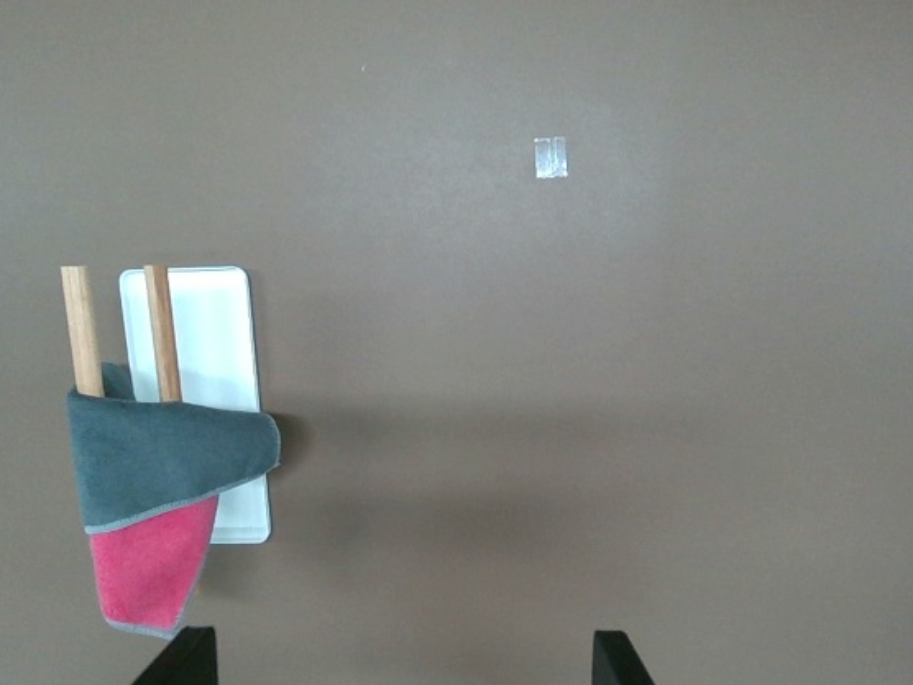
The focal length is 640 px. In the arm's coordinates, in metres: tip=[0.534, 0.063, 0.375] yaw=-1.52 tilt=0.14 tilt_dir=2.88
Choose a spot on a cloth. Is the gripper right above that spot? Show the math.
Cloth: pixel (160, 491)
Spot straight below the gripper: (455, 376)
Gap right in the image ≈ -0.200 m
Gap up in the image ≈ -0.055 m
Image right, in the arm's axes = (cos(yaw), sin(yaw)) = (cos(-1.52), sin(-1.52)) = (0.051, -0.999)
Image up, in the arm's axes = (-sin(yaw), cos(yaw)) = (0.999, 0.051)
Move = gap right × image right + gap up × image up = -0.200 × (0.051, -0.999) + (-0.055) × (0.999, 0.051) = (-0.065, 0.197) m
Goal = tip + move = (0.534, 0.063) + (-0.065, 0.197) = (0.469, 0.260) m
Length of the move = √((-0.065)² + 0.197²) = 0.207 m
Lined up (within 0.02 m)? 0.207 ≥ 0.02, so no
